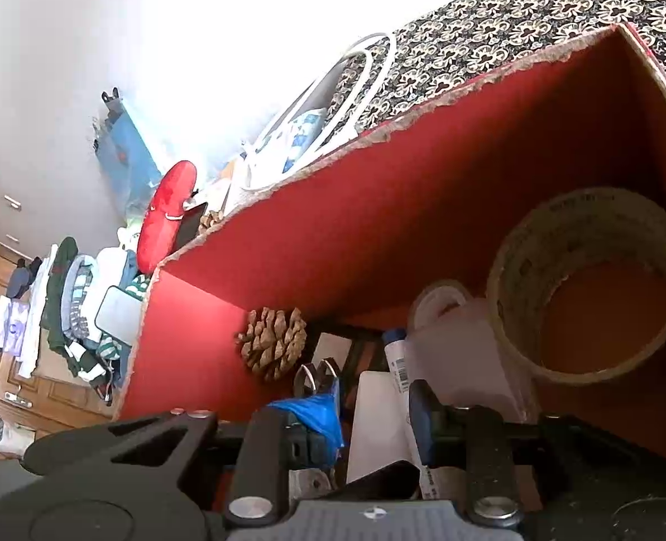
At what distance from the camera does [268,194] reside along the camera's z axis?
7.66 inches

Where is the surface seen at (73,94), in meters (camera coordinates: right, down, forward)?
(-0.569, -0.379, 0.714)

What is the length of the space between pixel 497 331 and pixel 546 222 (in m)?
0.054

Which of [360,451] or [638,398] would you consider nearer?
[638,398]

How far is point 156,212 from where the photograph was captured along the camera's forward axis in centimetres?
67.5

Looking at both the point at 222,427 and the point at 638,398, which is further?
the point at 638,398

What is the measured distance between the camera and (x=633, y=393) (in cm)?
13.3

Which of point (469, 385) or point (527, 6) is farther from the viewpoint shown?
point (527, 6)

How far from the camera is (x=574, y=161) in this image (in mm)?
137

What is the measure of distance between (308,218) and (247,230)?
39mm

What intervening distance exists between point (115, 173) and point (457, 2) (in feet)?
2.558

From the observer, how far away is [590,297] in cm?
17.7

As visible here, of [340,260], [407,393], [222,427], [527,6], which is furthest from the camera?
[527,6]

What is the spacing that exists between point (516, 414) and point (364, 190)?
0.379 feet

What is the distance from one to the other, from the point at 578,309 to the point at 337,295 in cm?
14.8

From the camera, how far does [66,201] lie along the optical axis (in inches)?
44.76

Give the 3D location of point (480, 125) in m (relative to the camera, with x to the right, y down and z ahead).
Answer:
(0.052, -0.052, 0.136)

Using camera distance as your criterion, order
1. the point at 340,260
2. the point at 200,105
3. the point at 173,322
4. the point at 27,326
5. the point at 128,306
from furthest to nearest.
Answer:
the point at 27,326
the point at 200,105
the point at 128,306
the point at 173,322
the point at 340,260

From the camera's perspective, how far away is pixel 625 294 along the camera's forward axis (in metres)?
0.164

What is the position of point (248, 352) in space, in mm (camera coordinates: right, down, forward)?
(-61, 58, 289)

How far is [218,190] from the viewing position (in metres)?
0.630

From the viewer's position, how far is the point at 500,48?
325 mm

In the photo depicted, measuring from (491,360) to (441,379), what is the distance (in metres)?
0.027
